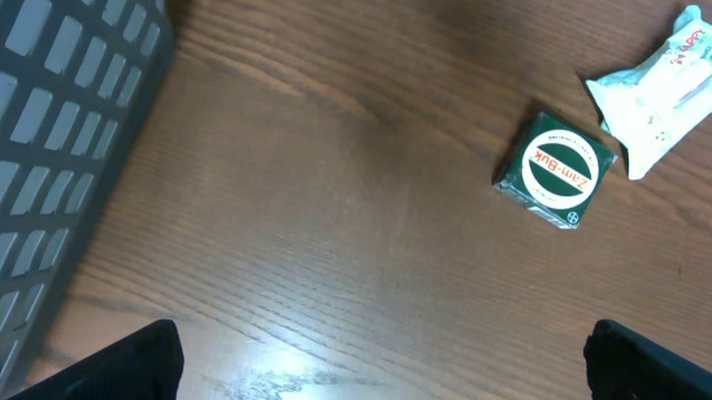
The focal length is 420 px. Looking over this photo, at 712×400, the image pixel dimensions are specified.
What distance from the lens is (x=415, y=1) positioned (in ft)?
1.065

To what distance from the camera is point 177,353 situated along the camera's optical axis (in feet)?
0.323

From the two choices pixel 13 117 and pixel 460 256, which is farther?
pixel 460 256

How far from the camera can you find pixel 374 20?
0.324 metres

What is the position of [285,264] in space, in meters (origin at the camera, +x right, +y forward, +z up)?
(-0.051, 0.312, -0.047)

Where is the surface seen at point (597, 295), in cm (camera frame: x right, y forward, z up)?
(18.2, 30.8, -7.2)

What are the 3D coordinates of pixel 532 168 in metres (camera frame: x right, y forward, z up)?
(0.123, 0.288, 0.022)

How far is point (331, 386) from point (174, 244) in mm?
154

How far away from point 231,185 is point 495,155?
0.653 ft

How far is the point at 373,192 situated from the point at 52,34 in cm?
20.4

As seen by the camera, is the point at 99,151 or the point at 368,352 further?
the point at 368,352

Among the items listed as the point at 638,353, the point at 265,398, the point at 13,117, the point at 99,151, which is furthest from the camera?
the point at 265,398

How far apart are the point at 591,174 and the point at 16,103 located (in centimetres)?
32.8

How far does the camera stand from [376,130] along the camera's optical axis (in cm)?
31.8

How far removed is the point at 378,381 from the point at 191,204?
188 millimetres

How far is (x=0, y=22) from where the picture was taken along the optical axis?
0.541ft

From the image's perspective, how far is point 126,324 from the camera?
311 millimetres

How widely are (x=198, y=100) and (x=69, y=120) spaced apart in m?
0.106

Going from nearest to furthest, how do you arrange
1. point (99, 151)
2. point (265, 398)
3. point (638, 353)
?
point (638, 353) → point (99, 151) → point (265, 398)

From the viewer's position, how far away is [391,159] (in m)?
0.316

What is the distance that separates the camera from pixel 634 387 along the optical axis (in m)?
0.075

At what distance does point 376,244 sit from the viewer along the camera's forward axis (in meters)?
0.313

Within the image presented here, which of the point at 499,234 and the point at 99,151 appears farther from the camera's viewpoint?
the point at 499,234
